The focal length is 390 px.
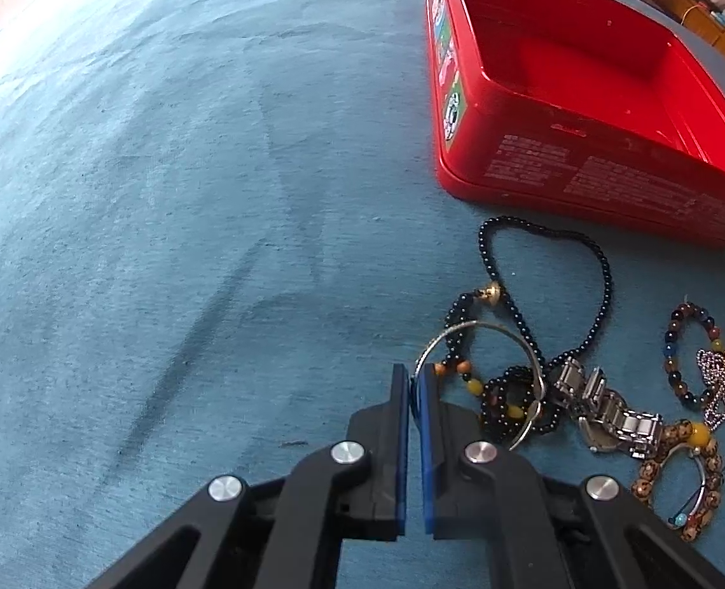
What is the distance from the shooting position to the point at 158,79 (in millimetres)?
205

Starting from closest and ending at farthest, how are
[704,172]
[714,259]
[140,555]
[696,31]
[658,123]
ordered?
[140,555] → [704,172] → [714,259] → [658,123] → [696,31]

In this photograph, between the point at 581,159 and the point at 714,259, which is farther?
the point at 714,259

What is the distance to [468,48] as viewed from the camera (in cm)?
14.5

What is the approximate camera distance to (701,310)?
172mm

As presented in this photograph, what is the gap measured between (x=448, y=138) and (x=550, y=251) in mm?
76

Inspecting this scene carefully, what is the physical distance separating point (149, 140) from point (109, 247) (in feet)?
0.219

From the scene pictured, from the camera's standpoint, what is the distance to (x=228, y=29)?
0.233 meters

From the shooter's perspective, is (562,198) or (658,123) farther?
(658,123)

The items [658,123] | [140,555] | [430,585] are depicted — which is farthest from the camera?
[658,123]

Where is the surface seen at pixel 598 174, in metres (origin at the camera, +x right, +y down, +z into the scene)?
(0.112, -0.058, 0.157)

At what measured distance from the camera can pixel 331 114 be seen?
0.200 m

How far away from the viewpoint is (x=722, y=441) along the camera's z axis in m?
0.146

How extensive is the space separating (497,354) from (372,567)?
0.101 meters

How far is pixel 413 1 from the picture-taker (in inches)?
10.72

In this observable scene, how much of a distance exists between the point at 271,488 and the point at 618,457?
0.157 metres

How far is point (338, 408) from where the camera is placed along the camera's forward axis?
0.143 meters

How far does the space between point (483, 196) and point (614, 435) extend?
0.131 m

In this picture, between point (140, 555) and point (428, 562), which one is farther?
point (428, 562)

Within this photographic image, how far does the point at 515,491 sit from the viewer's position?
6.2 cm

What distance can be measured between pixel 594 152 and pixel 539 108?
4.0cm

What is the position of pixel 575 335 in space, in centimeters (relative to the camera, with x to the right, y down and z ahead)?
(9.9, 2.0, 16.4)

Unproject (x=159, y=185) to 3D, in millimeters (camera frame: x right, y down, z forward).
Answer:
(-103, -53, 172)
